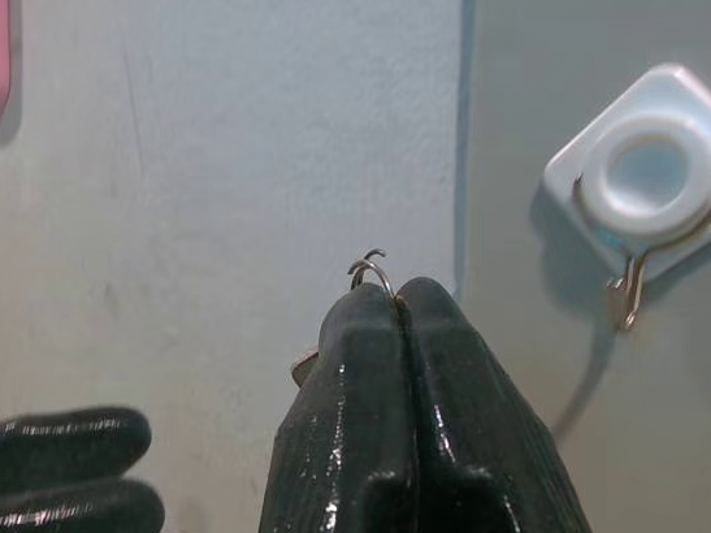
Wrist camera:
Point <424, 463> has a depth from the camera of 6cm.
Point <424, 463> lies at a distance from point <138, 56> of about 29cm.
Looking at point <365, 27> and point <602, 126>, the camera sits closer to point <602, 126>.
